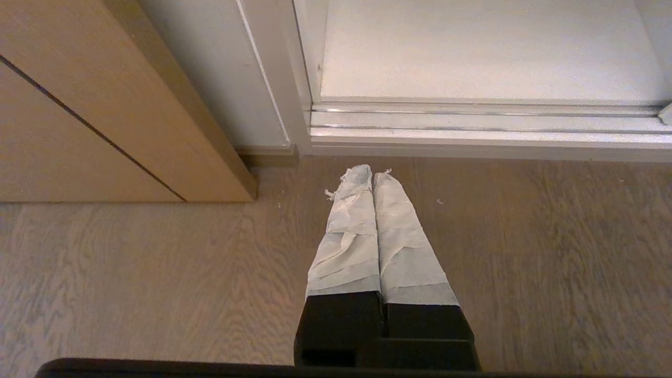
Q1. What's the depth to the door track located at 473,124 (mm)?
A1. 767 mm

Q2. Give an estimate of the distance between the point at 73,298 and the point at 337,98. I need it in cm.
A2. 73.0 cm

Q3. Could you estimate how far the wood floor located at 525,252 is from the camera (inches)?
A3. 28.3 in

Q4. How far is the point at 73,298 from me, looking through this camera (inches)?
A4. 28.5 in

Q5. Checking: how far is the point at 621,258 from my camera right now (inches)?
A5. 27.8 in

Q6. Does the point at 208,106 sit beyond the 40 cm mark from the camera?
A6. yes

